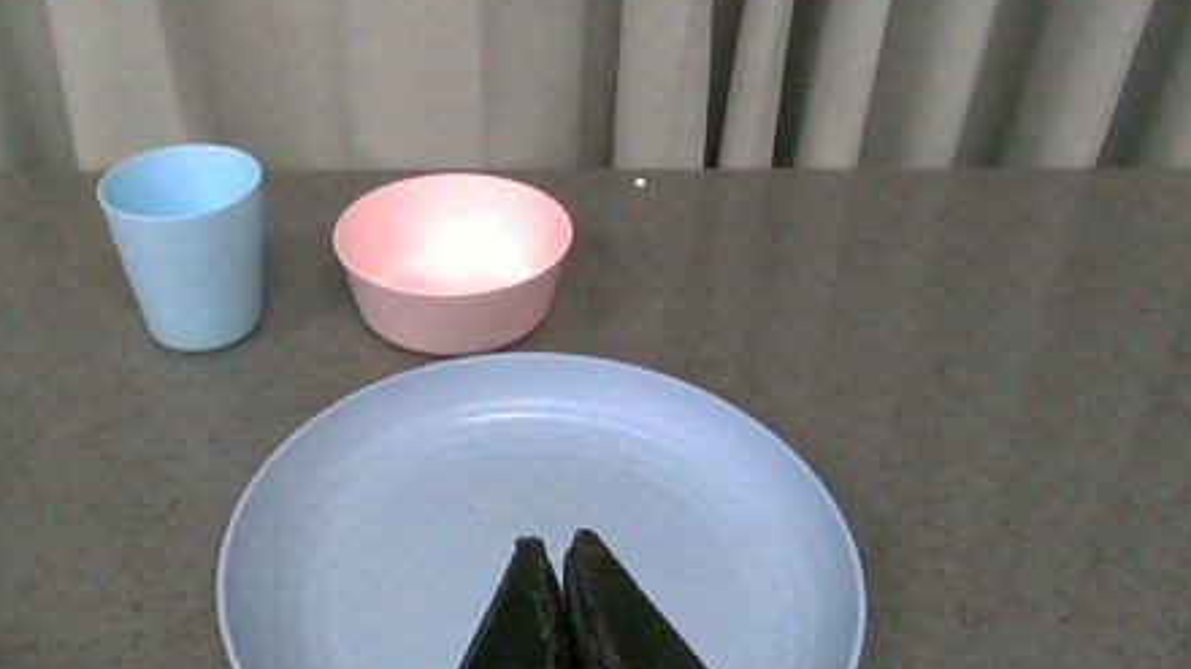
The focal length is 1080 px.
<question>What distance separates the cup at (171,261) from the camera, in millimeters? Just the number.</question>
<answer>490</answer>
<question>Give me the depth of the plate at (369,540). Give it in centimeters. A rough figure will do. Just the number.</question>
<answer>41</answer>
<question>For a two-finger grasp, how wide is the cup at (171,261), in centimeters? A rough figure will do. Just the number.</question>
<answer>7</answer>
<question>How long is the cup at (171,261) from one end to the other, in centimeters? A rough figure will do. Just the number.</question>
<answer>10</answer>
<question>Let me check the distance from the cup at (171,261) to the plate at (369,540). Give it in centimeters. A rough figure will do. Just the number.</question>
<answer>17</answer>
